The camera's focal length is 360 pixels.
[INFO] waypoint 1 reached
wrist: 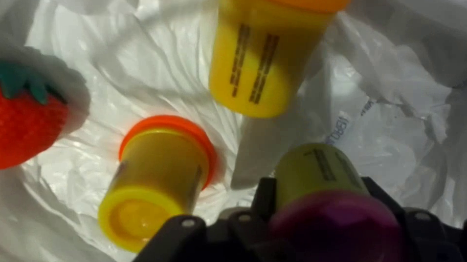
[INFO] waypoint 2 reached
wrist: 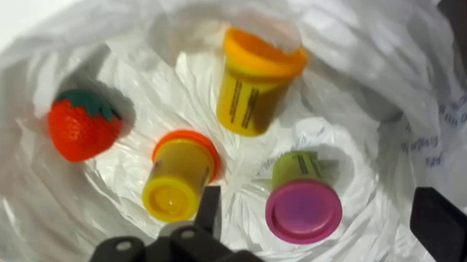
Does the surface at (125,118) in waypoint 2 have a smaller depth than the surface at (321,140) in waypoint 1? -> no
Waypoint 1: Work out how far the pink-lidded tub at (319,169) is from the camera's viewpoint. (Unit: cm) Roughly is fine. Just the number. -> 14
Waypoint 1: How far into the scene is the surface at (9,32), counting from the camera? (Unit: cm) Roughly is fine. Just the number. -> 17
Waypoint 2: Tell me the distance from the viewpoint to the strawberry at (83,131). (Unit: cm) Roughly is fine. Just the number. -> 23
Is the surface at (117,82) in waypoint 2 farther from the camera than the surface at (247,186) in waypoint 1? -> yes
